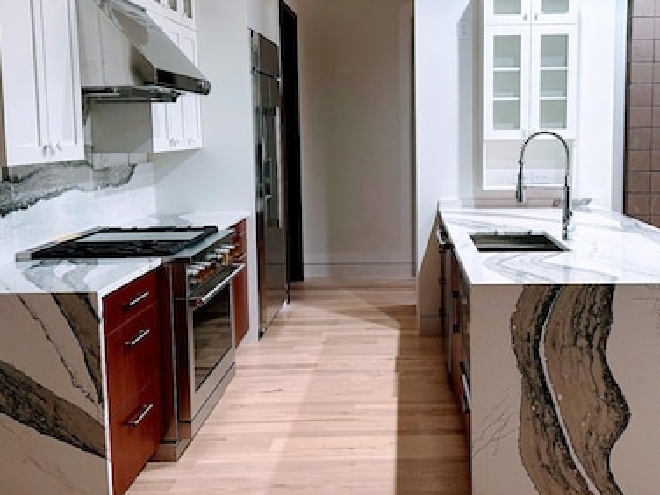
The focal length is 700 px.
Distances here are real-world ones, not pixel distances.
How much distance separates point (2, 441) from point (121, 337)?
18.3 inches

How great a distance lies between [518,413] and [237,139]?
2787 millimetres

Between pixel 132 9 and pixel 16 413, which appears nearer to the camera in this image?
pixel 16 413

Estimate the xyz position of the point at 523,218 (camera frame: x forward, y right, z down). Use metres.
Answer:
(3.83, 1.09, -0.16)

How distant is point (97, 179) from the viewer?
148 inches

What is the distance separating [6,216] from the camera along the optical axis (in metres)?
2.91

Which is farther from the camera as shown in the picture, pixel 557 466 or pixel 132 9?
pixel 132 9

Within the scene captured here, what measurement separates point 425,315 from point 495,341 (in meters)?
2.47

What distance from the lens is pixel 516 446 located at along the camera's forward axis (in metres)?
2.22

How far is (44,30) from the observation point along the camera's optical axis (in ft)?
8.40

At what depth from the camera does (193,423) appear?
125 inches

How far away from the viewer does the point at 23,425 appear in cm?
240

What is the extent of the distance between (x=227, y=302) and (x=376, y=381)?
908 millimetres

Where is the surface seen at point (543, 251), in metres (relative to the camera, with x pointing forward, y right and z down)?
(2.86, 0.89, 0.02)

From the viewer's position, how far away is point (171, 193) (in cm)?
454

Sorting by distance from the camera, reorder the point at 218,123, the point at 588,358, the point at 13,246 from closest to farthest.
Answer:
the point at 588,358 < the point at 13,246 < the point at 218,123

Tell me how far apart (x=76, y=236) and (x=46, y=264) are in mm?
627

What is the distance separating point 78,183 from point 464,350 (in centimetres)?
201

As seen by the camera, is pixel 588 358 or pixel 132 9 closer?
pixel 588 358

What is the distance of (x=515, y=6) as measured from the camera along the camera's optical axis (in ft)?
13.1

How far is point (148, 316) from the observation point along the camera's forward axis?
2.84m

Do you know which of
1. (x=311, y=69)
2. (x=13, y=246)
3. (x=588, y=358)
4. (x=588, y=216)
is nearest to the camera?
(x=588, y=358)

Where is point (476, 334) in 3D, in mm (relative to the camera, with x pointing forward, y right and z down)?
(2200, 466, 274)
